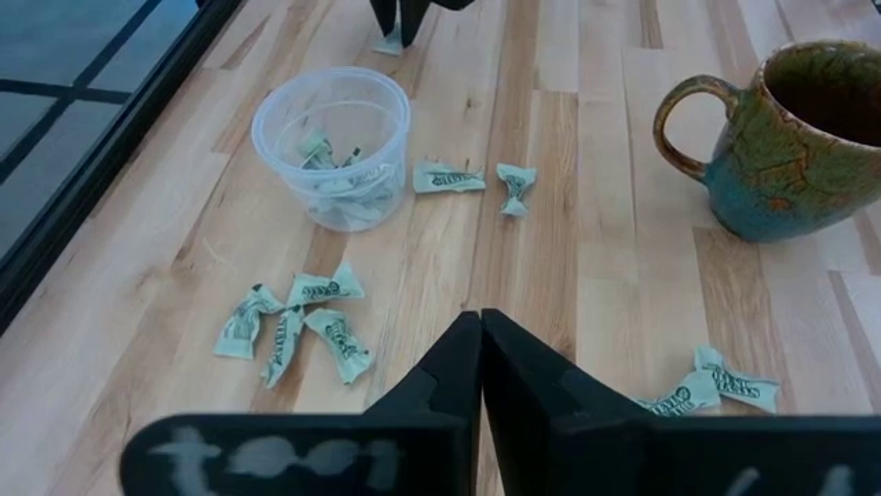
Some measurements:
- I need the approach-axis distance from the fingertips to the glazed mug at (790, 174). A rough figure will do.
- About 17 cm.
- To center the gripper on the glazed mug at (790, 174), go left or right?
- Should be right.
